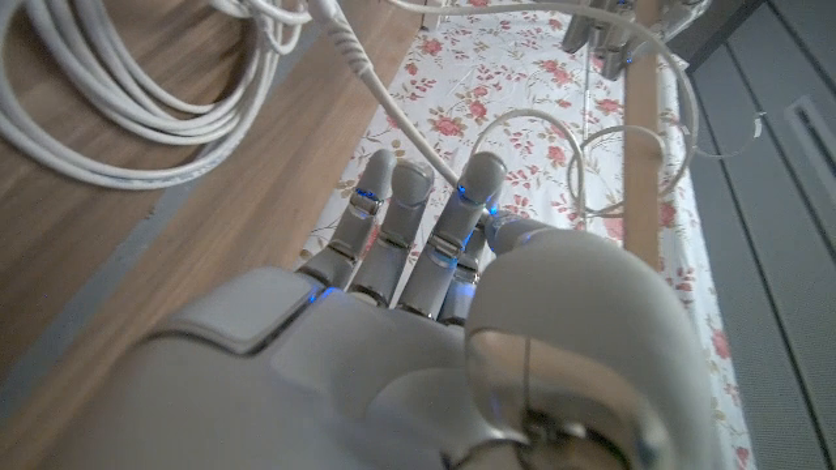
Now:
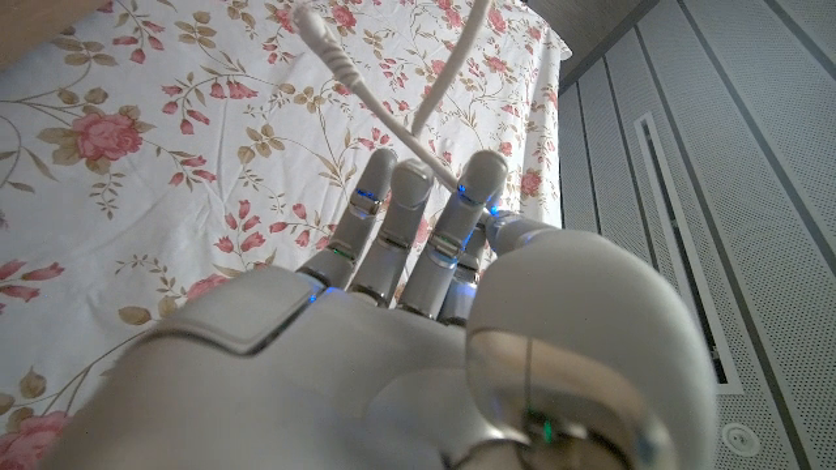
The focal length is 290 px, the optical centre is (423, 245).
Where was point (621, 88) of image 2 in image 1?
[756, 73]
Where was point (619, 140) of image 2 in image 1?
[764, 134]
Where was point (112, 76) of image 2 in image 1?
hidden
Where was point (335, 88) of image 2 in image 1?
hidden
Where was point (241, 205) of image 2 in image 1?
hidden
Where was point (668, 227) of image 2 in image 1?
out of view
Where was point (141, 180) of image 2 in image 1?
hidden
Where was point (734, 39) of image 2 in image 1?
out of view
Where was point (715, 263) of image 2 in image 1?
out of view
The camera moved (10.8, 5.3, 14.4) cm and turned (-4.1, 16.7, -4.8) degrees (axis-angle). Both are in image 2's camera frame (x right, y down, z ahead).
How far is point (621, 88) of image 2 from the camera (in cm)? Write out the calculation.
Match in image 1: (756, 73)
Lens distortion: small, but non-square pixels can throw off triangulation
Depth ≈ 168.2 cm
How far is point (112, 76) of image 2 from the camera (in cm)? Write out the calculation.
Match in image 1: hidden, so can't triangulate
Depth ≈ 35.1 cm
